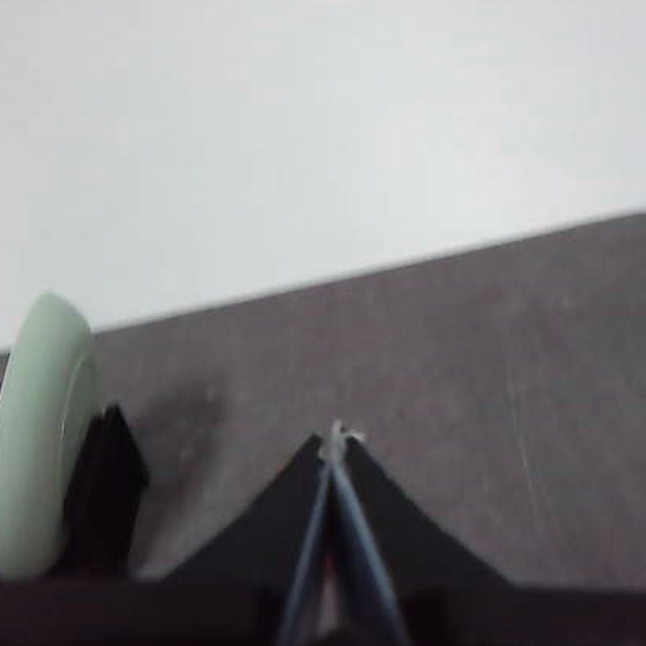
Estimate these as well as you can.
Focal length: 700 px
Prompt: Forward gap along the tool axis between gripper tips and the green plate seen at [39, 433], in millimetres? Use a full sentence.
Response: Ignoring sideways offset, the green plate seen at [39, 433] is ahead of the fingertips along the gripper's axis by 234 millimeters.

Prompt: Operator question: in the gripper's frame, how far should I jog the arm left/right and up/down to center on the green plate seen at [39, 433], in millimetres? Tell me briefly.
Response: Move the gripper 170 millimeters left and 136 millimeters down.

